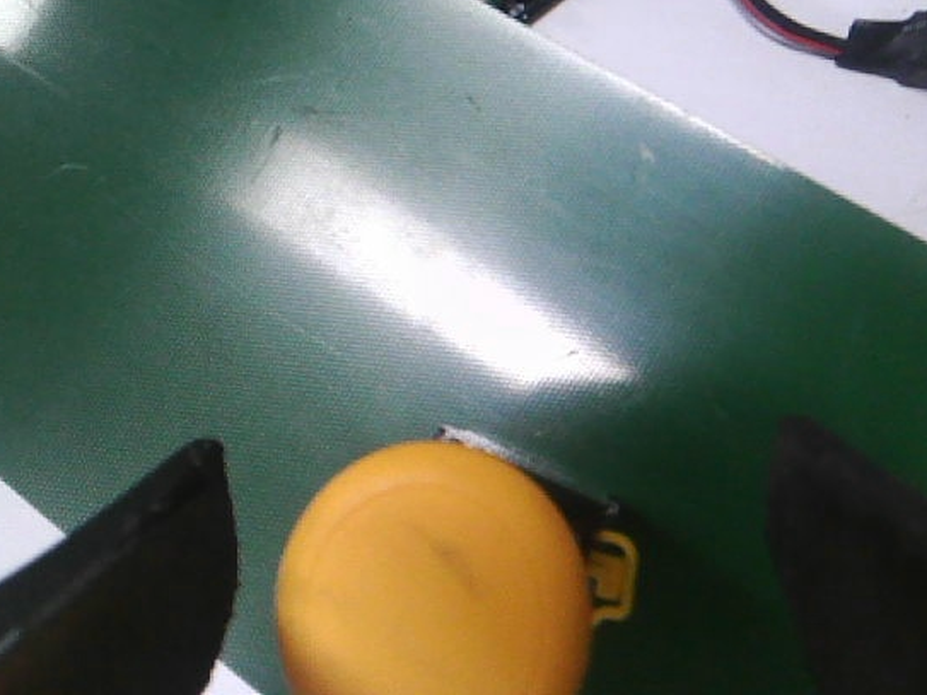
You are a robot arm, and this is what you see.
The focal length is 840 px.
[INFO] the yellow button at (434,579) lateral displacement (centimeters; count right as positive): -1.0
[INFO] the yellow button at (434,579) distance from viewpoint (centimeters): 9.9
